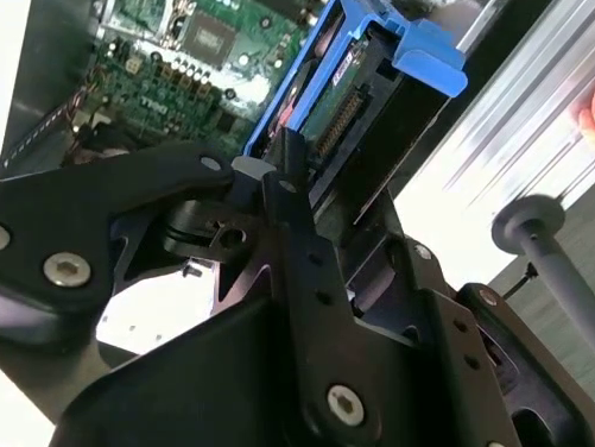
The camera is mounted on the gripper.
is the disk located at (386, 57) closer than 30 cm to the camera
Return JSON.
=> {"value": true}
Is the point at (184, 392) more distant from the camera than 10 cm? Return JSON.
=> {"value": false}
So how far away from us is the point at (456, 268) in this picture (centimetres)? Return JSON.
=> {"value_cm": 59.7}
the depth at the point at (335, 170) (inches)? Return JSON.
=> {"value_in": 5.3}
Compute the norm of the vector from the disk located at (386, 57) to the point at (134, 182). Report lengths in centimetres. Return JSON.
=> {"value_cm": 7.2}
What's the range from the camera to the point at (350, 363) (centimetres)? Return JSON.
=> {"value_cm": 7.3}
